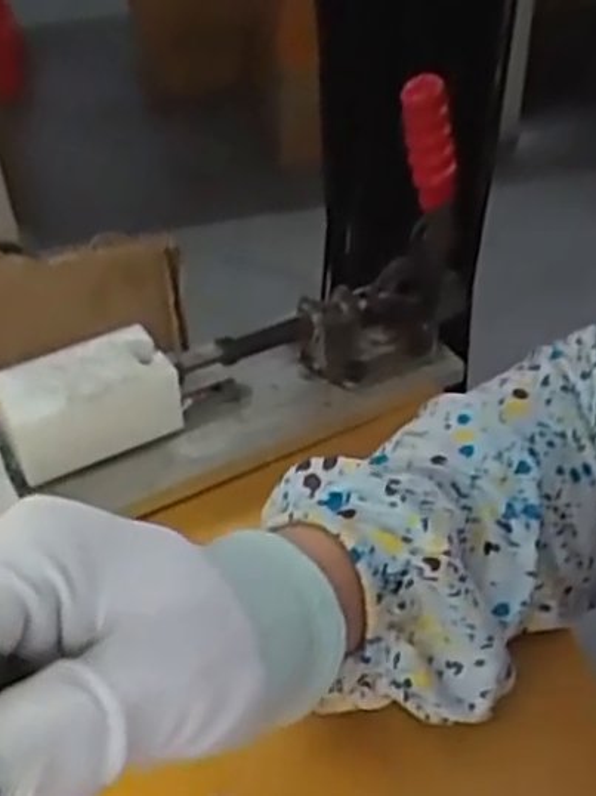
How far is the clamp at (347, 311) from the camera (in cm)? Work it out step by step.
Opposite edges: (443, 83), (182, 383)
Actual size ≈ 17.5 cm
Size in pixels = √((443 − 182)² + (383 − 83)²) = 398 px
Focal length ≈ 990 px
Distance = focal length × actual size ÷ size in pixels = 990 × 17.5 ÷ 398 = 43.5 cm
